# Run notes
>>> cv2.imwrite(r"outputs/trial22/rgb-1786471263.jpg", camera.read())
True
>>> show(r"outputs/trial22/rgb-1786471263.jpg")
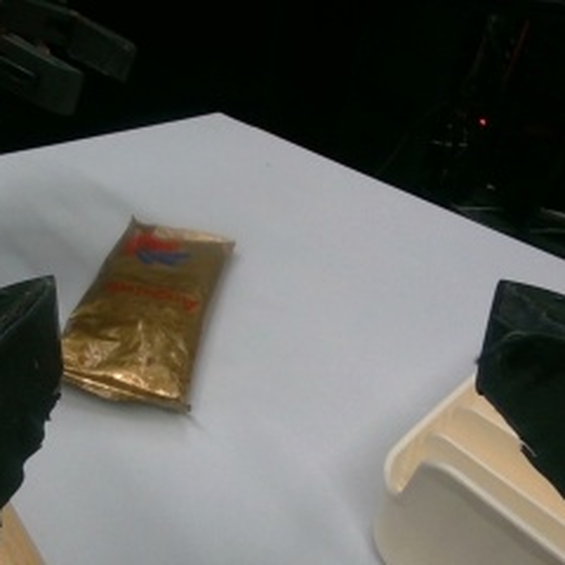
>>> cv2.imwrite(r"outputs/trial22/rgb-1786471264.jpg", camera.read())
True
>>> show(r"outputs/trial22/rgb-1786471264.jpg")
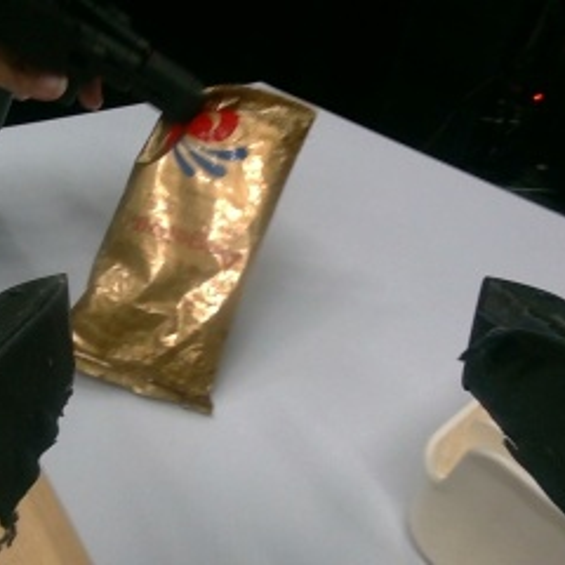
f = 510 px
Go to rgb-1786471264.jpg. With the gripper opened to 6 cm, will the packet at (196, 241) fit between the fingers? no
